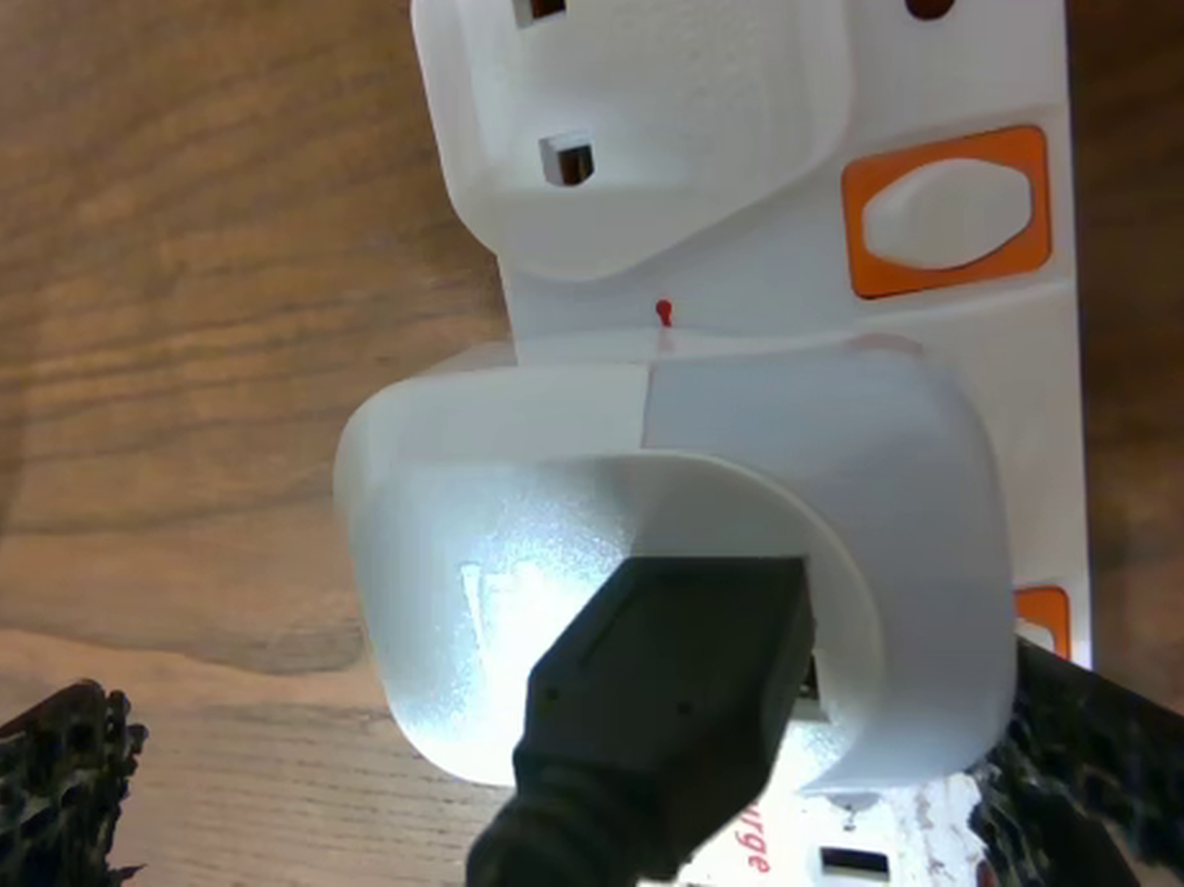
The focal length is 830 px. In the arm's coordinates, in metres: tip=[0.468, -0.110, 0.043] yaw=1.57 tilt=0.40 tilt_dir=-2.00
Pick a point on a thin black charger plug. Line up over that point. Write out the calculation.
Thin black charger plug: pixel (670, 672)
Where the gripper would land: (502, 726)
Offset right in the picture ≈ 0.023 m
Offset up in the picture ≈ 0.028 m
Picture right, in the arm's axes = (cos(yaw), sin(yaw)) = (cos(1.57), sin(1.57)) = (0.001, 1.000)
Picture up, in the arm's axes = (-sin(yaw), cos(yaw)) = (-1.000, 0.001)
Move = offset right × picture right + offset up × picture up = 0.023 × (0.001, 1.000) + 0.028 × (-1.000, 0.001) = (-0.028, 0.023) m
Goal = tip + move = (0.468, -0.110) + (-0.028, 0.023) = (0.440, -0.087) m
Length of the move = √((-0.028)² + 0.023²) = 0.036 m
Lined up before the move (within 0.02 m)? 0.036 ≥ 0.02, so no
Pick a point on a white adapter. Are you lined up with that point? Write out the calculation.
White adapter: pixel (754, 142)
Where the gripper would land: (502, 726)
Offset right in the picture ≈ 0.021 m
Offset up in the picture ≈ 0.064 m
Picture right, in the arm's axes = (cos(yaw), sin(yaw)) = (cos(1.57), sin(1.57)) = (0.001, 1.000)
Picture up, in the arm's axes = (-sin(yaw), cos(yaw)) = (-1.000, 0.001)
Move = offset right × picture right + offset up × picture up = 0.021 × (0.001, 1.000) + 0.064 × (-1.000, 0.001) = (-0.064, 0.021) m
Goal = tip + move = (0.468, -0.110) + (-0.064, 0.021) = (0.404, -0.089) m
Length of the move = √((-0.064)² + 0.021²) = 0.067 m
Lined up (within 0.02 m)? 0.067 ≥ 0.02, so no
